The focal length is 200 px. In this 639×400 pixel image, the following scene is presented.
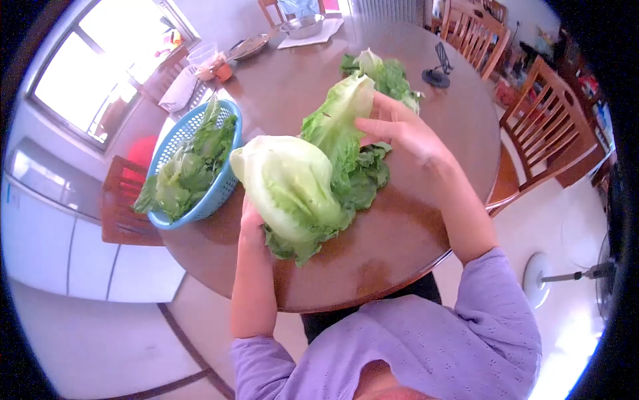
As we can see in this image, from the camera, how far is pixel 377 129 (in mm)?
217

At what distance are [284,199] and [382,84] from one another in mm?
363

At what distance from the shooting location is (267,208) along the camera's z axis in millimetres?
167

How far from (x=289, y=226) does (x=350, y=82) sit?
0.606ft

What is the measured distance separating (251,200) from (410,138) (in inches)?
7.27

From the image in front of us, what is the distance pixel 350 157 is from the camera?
25.8 cm

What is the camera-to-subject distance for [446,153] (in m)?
0.207

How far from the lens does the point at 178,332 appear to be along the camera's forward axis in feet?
3.784

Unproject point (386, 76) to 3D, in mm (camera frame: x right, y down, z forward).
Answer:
(163, -296, 351)

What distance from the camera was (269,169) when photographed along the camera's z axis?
0.504ft

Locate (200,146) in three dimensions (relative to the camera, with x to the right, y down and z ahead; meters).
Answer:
(-0.232, -0.139, 0.363)

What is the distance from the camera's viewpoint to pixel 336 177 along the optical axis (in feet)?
0.805

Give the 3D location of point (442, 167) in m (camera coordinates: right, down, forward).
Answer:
(0.165, -0.057, 0.215)

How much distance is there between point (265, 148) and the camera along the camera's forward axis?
0.153m

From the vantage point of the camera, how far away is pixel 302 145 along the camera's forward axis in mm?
172
